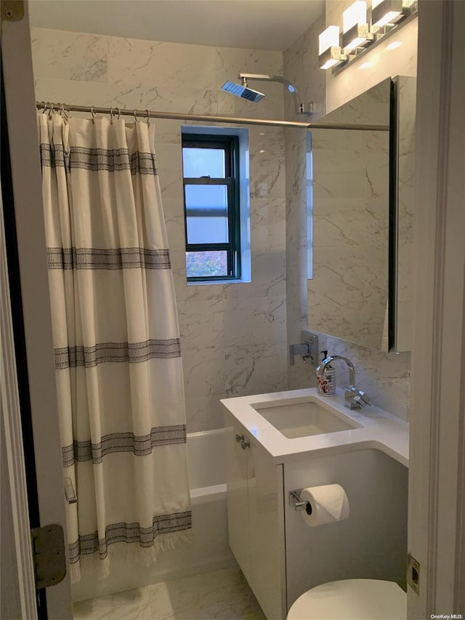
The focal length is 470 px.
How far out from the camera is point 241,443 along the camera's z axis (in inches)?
75.3

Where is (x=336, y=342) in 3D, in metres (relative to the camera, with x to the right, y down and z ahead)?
(0.52, 0.16, 2.38)

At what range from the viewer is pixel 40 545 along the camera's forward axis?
0.71 meters

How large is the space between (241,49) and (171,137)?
26.0 inches

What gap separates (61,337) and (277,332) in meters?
1.43

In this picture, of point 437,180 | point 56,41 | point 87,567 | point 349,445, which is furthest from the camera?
point 56,41

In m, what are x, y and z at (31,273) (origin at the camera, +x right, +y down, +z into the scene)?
(-0.29, -0.05, 0.68)

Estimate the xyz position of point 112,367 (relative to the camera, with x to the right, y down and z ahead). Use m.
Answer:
(-0.51, 0.24, 1.98)

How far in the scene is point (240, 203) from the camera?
292 cm

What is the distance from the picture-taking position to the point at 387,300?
1.81 m

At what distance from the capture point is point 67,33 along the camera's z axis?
2.43 metres

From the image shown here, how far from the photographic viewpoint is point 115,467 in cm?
202

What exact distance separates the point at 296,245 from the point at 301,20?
114 centimetres

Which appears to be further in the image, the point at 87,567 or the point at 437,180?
the point at 87,567

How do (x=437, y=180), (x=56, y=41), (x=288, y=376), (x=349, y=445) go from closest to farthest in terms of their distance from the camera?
1. (x=437, y=180)
2. (x=349, y=445)
3. (x=56, y=41)
4. (x=288, y=376)

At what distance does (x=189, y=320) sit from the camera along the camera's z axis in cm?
275

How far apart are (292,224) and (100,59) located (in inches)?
53.7

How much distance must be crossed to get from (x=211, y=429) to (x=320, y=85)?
1.99 metres

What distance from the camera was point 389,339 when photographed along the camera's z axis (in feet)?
5.92

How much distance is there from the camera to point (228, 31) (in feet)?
8.13

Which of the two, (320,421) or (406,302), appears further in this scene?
(320,421)

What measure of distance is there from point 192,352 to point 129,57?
5.43 ft

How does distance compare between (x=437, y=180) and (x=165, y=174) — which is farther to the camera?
(x=165, y=174)
